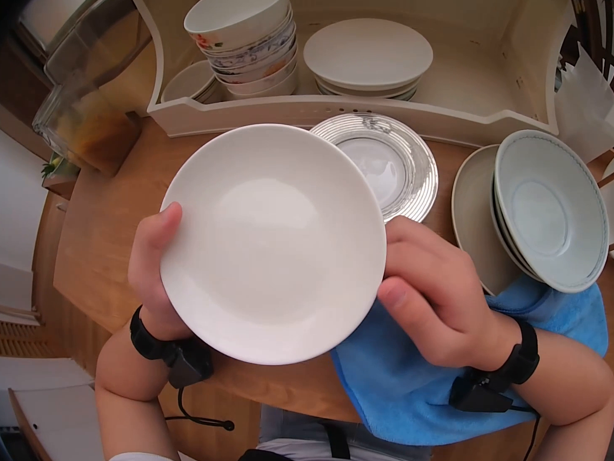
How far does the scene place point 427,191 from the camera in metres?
0.231

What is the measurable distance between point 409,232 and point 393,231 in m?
0.011

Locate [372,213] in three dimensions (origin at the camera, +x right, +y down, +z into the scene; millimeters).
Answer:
(37, -10, 142)

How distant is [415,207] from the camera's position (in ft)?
0.745

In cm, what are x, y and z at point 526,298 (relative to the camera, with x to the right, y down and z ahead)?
(21.1, 6.5, 17.6)

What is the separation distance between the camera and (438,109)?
236mm

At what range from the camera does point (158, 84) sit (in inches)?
11.85

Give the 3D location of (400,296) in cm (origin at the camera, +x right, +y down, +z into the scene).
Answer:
(5.4, 3.8, 13.9)

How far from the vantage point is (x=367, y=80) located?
234 millimetres

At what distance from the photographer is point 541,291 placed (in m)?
0.169

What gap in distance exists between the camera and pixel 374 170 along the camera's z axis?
0.247m

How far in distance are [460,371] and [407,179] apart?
7.86 inches

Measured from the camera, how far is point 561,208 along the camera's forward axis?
179 mm

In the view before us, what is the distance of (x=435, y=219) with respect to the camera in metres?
0.259
